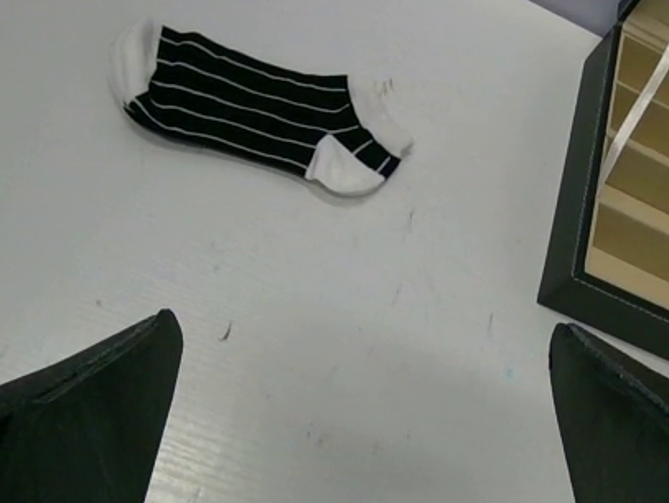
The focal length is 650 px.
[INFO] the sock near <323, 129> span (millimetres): 193
